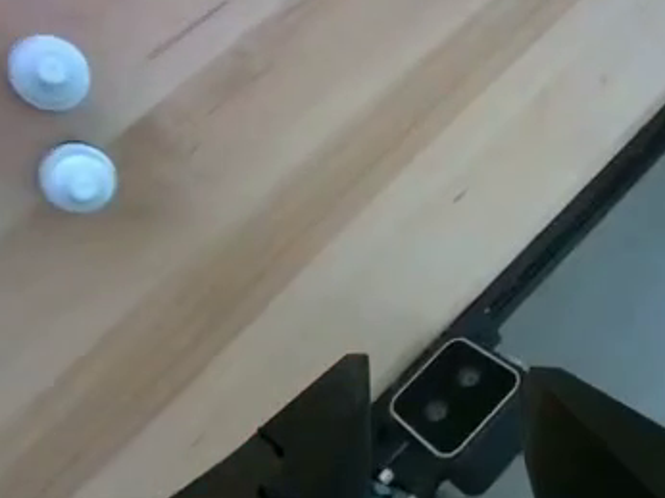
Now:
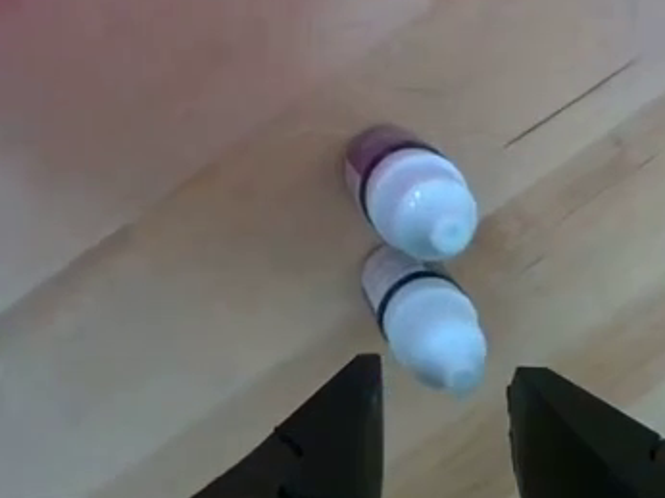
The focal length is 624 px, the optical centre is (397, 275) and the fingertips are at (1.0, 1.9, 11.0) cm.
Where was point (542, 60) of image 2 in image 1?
out of view
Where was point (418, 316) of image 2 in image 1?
[65, 172]
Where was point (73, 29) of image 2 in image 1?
out of view
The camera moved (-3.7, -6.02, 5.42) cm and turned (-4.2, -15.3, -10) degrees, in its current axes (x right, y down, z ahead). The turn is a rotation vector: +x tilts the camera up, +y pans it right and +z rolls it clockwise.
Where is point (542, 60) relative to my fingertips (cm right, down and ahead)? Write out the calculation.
Same point in image 1: out of view, so can't triangulate
Estimated depth ≈ 14.2 cm
Right of the camera = (x − centre x) × depth / focal length = (542 − 397) × 14.2 / 624 = 3.3 cm
Down from the camera = (y − centre y) × depth / focal length = (60 − 275) × 14.2 / 624 = -4.9 cm
From the fingertips = (right, down, depth) − fingertips = (3.3, -4.9, 14.2) − (1.0, 1.9, 11.0) = (2.3, -6.8, 3.2) cm
Between the fingers? no
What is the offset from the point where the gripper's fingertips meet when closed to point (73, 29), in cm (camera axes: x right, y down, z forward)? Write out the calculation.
Same point in image 1: out of view, so can't triangulate
Estimated depth ≈ 11.3 cm
Right of the camera = (x − centre x) × depth / focal length = (73 − 397) × 11.3 / 624 = -5.9 cm
Down from the camera = (y − centre y) × depth / focal length = (29 − 275) × 11.3 / 624 = -4.5 cm
From the fingertips = (right, down, depth) − fingertips = (-5.9, -4.5, 11.3) − (1.0, 1.9, 11.0) = (-6.9, -6.4, 0.3) cm
Between the fingers? no
